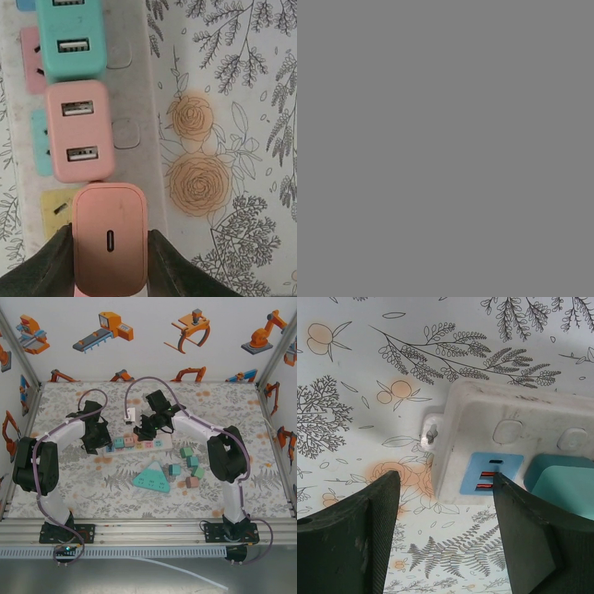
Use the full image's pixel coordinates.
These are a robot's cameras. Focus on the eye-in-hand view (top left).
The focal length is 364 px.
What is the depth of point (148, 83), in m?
0.19
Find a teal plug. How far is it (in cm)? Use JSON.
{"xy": [70, 23], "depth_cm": 14.1}
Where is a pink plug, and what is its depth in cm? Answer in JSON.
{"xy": [80, 128], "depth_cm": 14.4}
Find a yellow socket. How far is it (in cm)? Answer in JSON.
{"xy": [57, 211], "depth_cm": 19.0}
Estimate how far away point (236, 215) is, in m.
0.23
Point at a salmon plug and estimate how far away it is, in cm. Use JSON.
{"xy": [110, 219], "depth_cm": 13.3}
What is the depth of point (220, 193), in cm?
23.0
